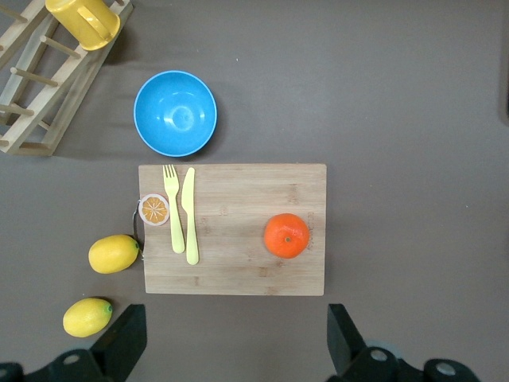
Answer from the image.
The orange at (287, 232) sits 0.329 m from the gripper's fingertips.
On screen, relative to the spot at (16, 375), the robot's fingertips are higher.
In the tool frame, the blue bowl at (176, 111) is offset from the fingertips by 0.128 m to the left, 0.172 m up and 0.376 m forward.
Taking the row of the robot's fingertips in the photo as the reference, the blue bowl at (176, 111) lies above it.
